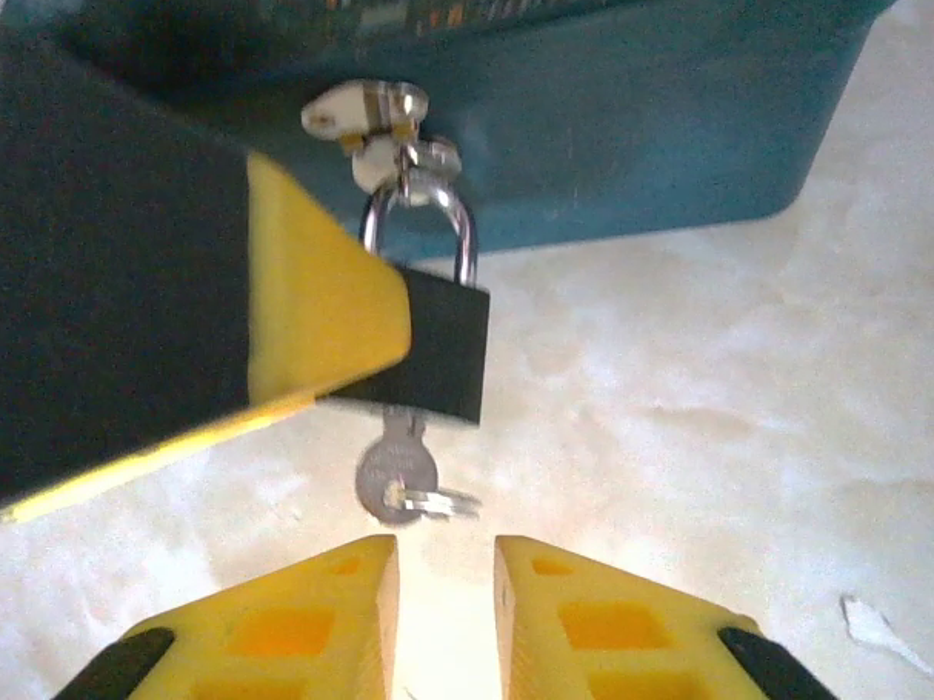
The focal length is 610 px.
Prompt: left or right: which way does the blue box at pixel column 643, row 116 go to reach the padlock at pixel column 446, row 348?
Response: Left.

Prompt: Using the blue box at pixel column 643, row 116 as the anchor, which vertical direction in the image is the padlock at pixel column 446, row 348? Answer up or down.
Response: Down.

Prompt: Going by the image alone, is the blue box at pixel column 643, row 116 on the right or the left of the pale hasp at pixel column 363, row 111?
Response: Right.

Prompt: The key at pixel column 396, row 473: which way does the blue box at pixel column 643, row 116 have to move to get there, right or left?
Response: Left.

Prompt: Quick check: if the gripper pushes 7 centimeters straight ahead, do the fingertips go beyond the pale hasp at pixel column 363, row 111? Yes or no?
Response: Yes.

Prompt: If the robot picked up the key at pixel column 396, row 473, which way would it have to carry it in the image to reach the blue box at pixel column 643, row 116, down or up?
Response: Up.

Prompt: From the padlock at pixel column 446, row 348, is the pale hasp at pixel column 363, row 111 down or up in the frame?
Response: Up.

